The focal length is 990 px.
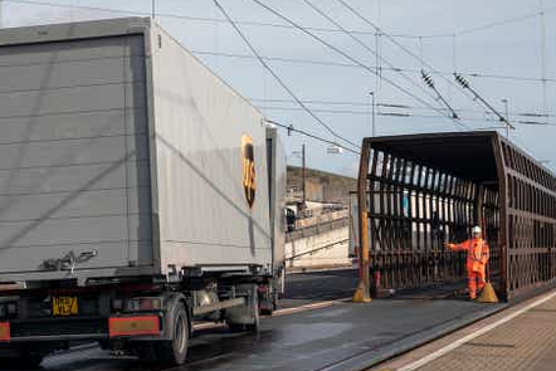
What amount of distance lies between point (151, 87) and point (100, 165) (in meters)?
1.01

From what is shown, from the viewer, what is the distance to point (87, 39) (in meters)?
10.8

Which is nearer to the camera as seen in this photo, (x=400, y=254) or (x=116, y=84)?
(x=116, y=84)

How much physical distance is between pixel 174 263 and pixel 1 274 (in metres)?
1.88

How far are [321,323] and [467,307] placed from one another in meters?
4.84

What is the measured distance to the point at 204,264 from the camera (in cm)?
1246

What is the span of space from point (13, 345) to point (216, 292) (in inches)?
140

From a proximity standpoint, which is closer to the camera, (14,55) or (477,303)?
(14,55)

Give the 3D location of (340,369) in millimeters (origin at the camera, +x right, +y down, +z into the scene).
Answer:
(709, 2091, 11302)

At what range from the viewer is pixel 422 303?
22.9 m

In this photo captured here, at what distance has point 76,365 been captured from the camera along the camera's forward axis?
500 inches

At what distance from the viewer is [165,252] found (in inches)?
417

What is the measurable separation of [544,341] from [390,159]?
13.3m

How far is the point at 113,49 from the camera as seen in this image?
1077 centimetres

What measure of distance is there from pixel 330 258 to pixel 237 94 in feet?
199

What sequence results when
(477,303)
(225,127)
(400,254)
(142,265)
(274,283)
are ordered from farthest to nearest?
(400,254), (477,303), (274,283), (225,127), (142,265)

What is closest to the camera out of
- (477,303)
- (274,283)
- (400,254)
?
(274,283)

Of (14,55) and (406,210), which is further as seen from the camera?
(406,210)

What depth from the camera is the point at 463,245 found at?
24.4 metres

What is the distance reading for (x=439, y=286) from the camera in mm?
32722

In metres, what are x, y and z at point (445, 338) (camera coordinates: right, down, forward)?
(2.58, 2.36, 15.23)

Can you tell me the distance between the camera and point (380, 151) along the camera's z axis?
26.6m

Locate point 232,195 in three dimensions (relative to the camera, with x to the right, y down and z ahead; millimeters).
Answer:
(-662, 145, 14337)
